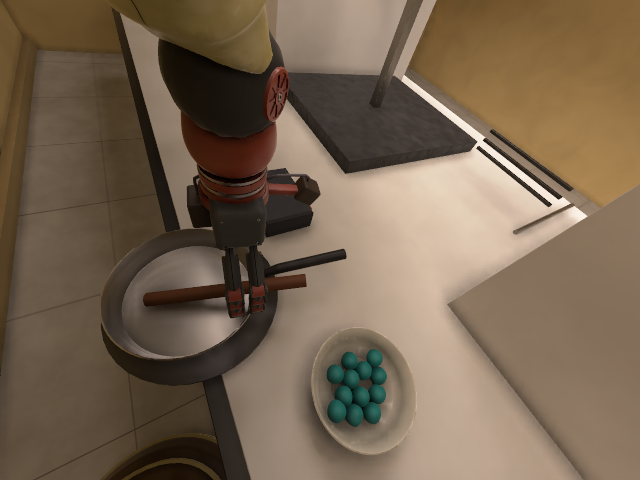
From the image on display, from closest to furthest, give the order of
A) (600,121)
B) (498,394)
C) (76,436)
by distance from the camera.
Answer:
(498,394) < (76,436) < (600,121)

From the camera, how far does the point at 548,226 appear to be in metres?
0.89

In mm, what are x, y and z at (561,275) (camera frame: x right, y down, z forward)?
(377, 55, 389)

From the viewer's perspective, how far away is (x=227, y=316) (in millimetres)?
445

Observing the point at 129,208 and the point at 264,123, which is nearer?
the point at 264,123

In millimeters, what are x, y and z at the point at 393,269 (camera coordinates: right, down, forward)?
(184, 74, 623)

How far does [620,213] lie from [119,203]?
1944 millimetres

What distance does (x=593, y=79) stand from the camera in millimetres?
2552

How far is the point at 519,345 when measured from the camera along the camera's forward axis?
0.47m

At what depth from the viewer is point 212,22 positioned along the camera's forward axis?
4.31 inches

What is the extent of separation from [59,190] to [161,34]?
1.94m

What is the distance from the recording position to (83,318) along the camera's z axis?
1.08m

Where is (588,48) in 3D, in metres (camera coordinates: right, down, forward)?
(2.727, -1.945, 2.527)

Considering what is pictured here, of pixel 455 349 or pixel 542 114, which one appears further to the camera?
pixel 542 114

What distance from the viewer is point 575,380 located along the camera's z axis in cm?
40.9

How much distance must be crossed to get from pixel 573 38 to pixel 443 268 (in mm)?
3721

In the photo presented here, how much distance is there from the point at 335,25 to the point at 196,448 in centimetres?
164.1

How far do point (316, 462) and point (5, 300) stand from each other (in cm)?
148.0

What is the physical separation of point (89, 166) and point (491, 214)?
2201mm

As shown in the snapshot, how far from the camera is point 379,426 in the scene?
1.332ft

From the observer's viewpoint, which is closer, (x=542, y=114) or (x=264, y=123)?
(x=264, y=123)

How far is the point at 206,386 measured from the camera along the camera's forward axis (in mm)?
409

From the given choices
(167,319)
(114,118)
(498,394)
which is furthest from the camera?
(114,118)
